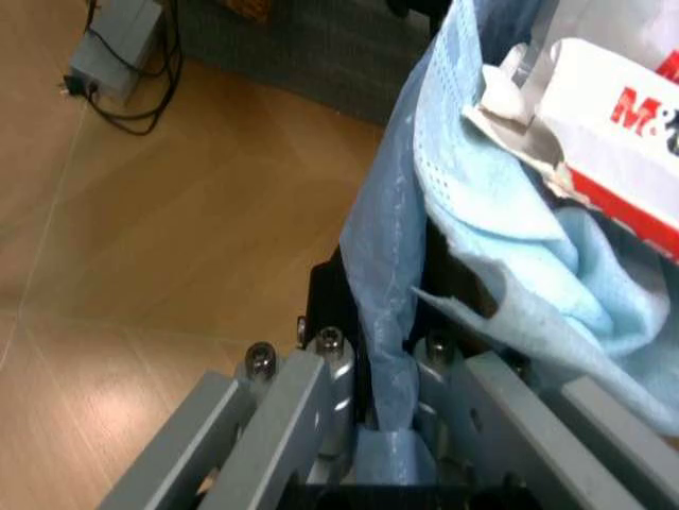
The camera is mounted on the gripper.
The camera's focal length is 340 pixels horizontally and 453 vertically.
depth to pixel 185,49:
99.3 centimeters
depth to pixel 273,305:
88.1 centimeters
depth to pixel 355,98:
107.8 centimeters
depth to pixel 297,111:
107.0 centimeters
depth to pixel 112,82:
87.5 centimeters
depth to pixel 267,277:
89.7 centimeters
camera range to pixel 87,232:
80.0 centimeters
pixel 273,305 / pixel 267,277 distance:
5.7 centimeters
